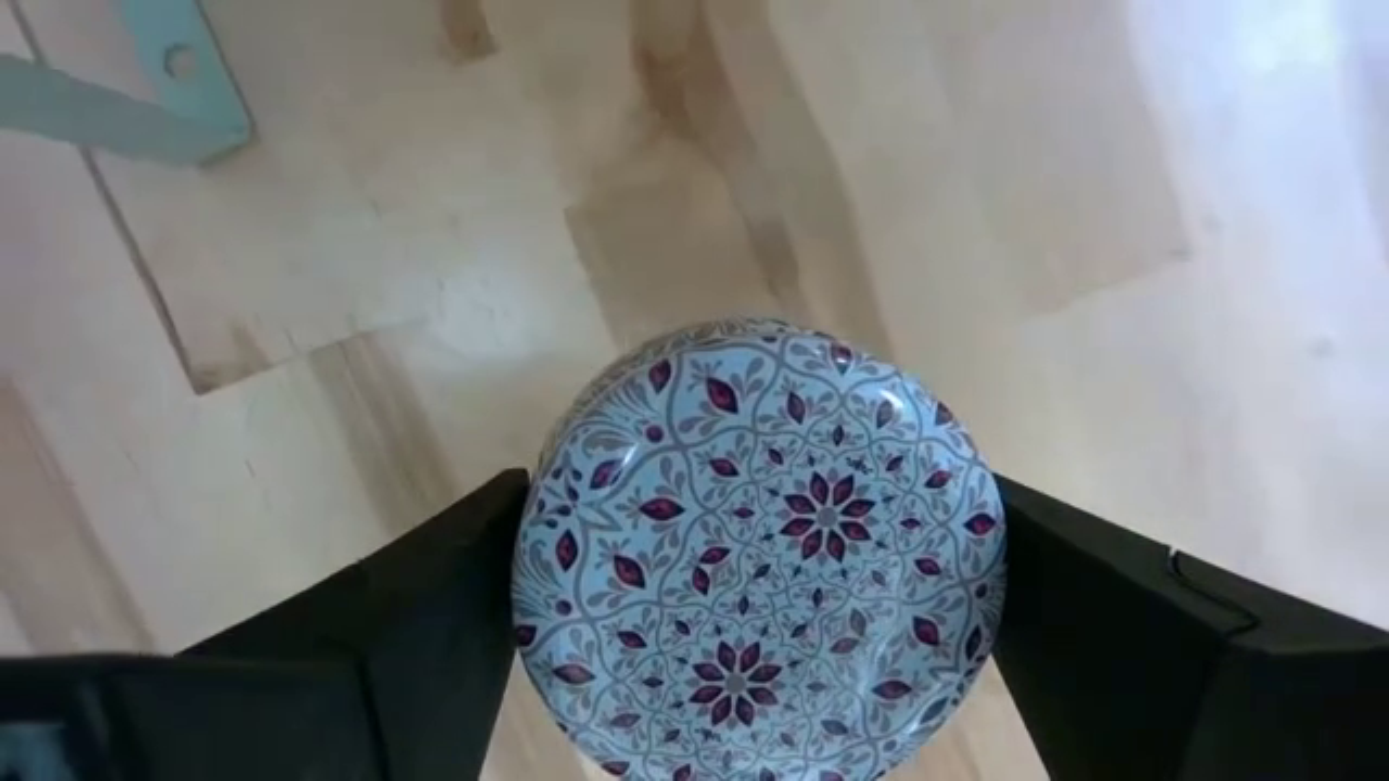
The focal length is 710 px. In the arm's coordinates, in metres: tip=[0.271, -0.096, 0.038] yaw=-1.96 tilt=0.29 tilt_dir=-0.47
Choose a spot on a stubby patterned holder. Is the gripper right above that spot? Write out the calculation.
Stubby patterned holder: pixel (760, 552)
Where the gripper would land: (760, 507)
Gap right in the image: about -0.003 m
Gap up in the image: about 0.000 m
Image right, in the arm's axes = (cos(yaw), sin(yaw)) = (cos(-1.96), sin(-1.96)) = (-0.379, -0.925)
Image up, in the arm's axes = (-sin(yaw), cos(yaw)) = (0.925, -0.379)
Move = gap right * image right + gap up * image up = -0.003 * (-0.379, -0.925) + 0.000 * (0.925, -0.379) = (0.001, 0.003) m
New position = tip + move = (0.271, -0.096) + (0.001, 0.003) = (0.272, -0.093) m
Length of the move = sqrt(0.001^2 + 0.003^2) = 0.003 m
Lined up (within 0.02 m)? 0.003 < 0.02, so yes
